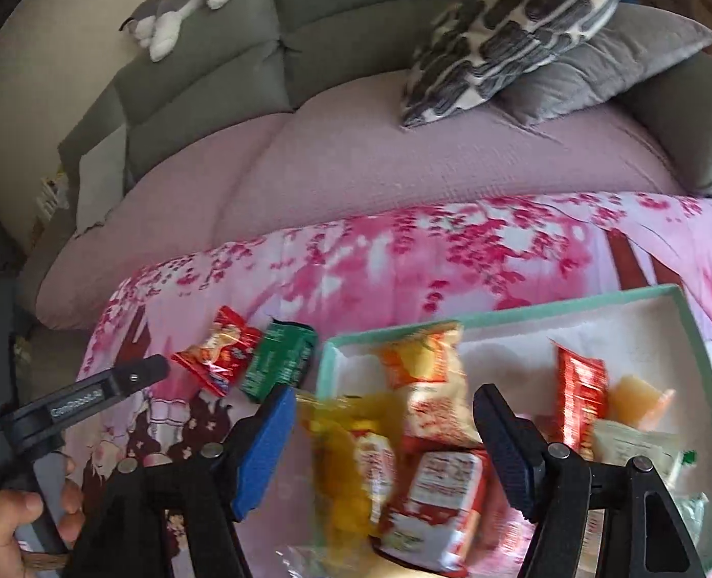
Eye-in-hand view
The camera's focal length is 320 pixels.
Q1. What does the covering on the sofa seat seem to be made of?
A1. It seems to be made of soft fabric.

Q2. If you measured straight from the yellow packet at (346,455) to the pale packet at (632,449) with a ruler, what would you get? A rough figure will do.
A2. Straight-line distance, the yellow packet at (346,455) to the pale packet at (632,449): 7 inches.

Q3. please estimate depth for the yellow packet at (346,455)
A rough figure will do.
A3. The estimated depth of the yellow packet at (346,455) from the camera is 6 inches.

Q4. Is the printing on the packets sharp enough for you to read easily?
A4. No, the image is rather soft and blurry, so most of the printing can't be read clearly.

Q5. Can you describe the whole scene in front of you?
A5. A table with a pink floral cloth holds a shallow box of colourful wrapped packets, with a couple more packets lying outside it. Behind the table is a sofa with cushions on it. Black and blue gripper jaws reach in from the bottom, and a hand holding a dark device shows at the left.

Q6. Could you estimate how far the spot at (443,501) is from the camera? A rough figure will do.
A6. The picture puts the spot at (443,501) at a depth of 5 inches.

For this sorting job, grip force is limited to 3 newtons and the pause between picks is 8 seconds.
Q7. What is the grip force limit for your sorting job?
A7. The grip force limit is 3 newtons.

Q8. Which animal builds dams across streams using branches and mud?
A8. The beaver

